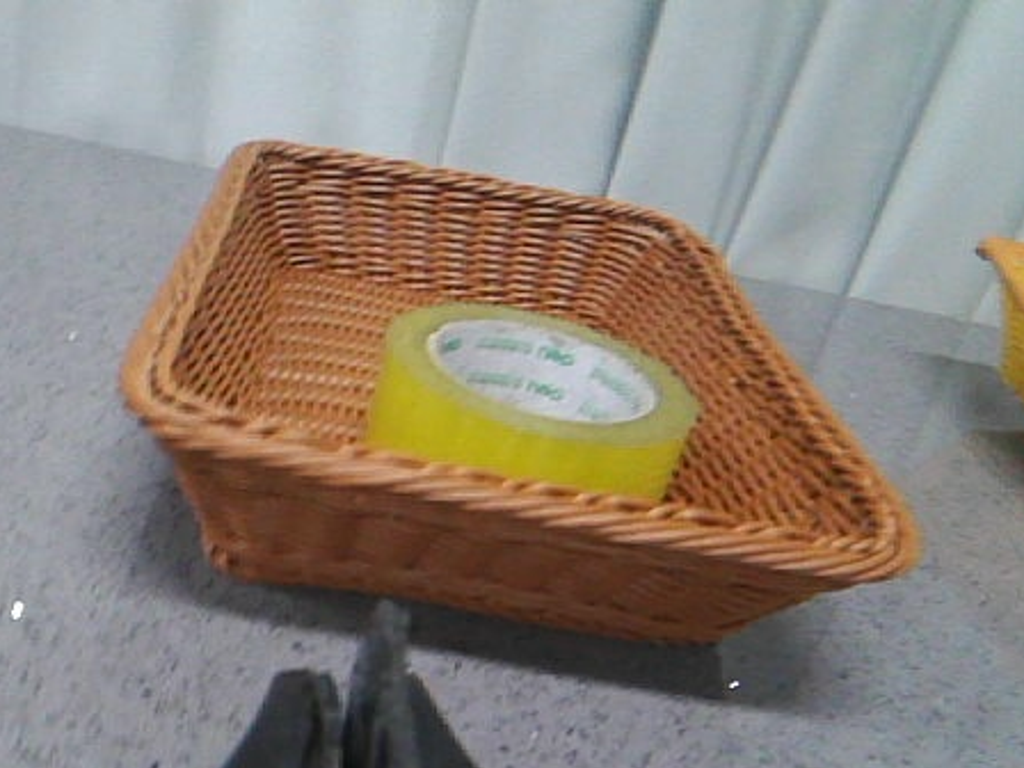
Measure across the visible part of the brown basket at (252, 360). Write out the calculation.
Actual size ≈ 24.1 cm
Edges: (132, 340), (862, 452)
Size in pixels = √((862 - 132)² + (452 - 340)²) = 739 px
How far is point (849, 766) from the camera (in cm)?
33.7
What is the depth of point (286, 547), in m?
0.340
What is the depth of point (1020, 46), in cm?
71.1
